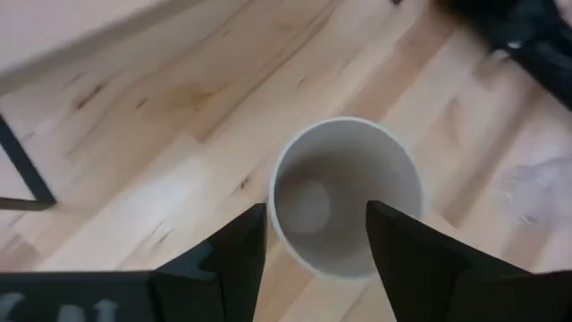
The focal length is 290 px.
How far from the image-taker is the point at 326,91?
0.297m

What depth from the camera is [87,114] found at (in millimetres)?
253

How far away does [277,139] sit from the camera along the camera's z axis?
27.8cm

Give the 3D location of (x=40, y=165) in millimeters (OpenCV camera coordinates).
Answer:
(-207, 2, 239)

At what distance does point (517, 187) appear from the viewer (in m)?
0.314

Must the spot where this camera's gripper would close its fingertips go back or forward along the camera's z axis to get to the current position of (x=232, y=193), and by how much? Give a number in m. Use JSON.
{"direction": "forward", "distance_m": 0.153}

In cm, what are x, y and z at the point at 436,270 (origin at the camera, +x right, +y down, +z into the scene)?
(3.3, 2.4, 6.3)

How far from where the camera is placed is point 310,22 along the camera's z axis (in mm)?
308

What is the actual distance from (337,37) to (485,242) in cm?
26.6

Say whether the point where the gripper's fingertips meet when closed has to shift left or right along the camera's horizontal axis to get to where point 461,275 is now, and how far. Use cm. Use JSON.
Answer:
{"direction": "right", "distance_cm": 2.4}

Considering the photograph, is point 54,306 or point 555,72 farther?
point 555,72

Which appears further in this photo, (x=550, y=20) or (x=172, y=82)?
(x=550, y=20)

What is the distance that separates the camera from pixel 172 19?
0.282 metres

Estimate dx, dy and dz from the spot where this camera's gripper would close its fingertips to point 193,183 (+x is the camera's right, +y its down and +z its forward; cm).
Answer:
(-9.5, -0.1, 14.9)

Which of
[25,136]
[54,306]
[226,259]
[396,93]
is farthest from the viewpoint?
[396,93]

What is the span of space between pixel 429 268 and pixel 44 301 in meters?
0.070

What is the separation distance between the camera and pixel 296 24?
30.5 cm

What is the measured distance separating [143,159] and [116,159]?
2.2 centimetres

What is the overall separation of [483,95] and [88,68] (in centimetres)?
41.2

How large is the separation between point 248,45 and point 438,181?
9.47 inches

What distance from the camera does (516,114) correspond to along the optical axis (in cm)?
33.2

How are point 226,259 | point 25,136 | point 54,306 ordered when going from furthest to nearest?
point 25,136 → point 226,259 → point 54,306

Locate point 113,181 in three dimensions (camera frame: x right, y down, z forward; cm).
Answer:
(-15.1, 1.5, 24.7)

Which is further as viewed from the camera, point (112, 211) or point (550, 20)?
point (550, 20)

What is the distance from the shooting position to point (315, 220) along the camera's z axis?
0.863 feet

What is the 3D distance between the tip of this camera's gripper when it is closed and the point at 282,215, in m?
0.153

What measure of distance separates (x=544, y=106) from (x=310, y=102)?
0.943 feet
